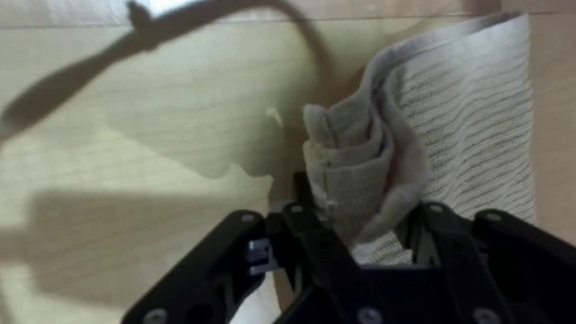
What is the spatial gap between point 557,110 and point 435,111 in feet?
0.386

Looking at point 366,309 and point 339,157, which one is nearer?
point 366,309

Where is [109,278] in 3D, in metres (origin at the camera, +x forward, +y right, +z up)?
(0.150, -0.082, -0.052)

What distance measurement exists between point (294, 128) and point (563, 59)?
0.636 ft

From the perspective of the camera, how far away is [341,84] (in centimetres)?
16.9

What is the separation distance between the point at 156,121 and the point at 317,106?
2.80 inches

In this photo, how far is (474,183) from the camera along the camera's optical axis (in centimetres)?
20.1

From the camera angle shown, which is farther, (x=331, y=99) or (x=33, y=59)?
(x=331, y=99)

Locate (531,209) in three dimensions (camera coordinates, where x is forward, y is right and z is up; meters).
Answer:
(0.231, 0.169, -0.033)

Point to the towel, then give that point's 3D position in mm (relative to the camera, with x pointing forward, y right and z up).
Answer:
(468, 130), at (192, 104, 19)

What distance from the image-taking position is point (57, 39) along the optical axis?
12.5 centimetres

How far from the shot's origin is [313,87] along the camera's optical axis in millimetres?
164

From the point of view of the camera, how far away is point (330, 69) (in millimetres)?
165

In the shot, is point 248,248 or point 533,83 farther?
point 533,83

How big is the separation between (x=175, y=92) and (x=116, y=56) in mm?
25

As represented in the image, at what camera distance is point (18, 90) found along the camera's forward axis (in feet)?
0.406

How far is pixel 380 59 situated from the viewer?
163mm

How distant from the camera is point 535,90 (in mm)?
216
